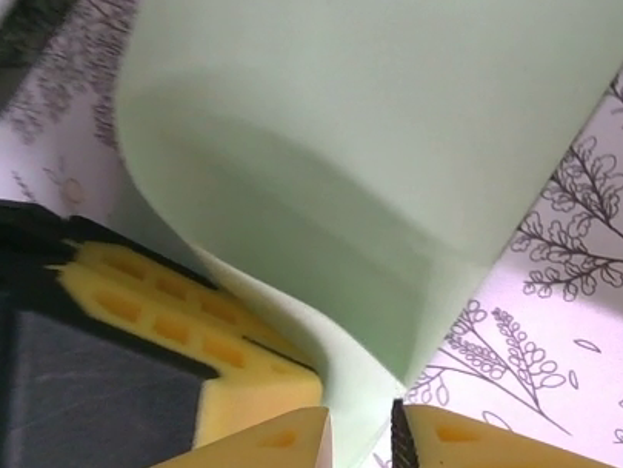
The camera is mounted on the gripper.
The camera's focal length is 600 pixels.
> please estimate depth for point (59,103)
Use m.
Approximately 0.176 meters.
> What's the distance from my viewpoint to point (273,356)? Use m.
0.135 meters from the camera.
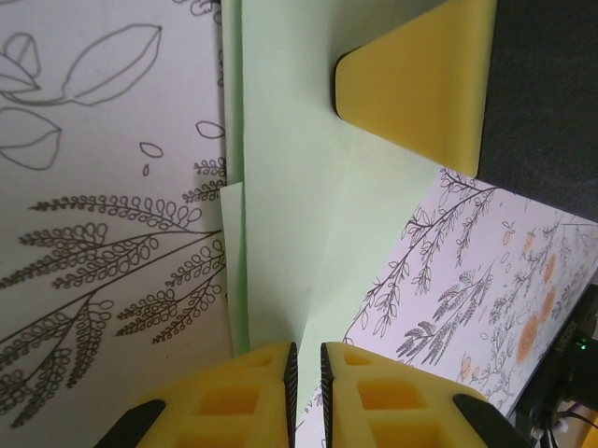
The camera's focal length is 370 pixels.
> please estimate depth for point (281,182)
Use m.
Approximately 0.091 meters.
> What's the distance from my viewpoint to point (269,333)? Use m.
0.097 meters from the camera.
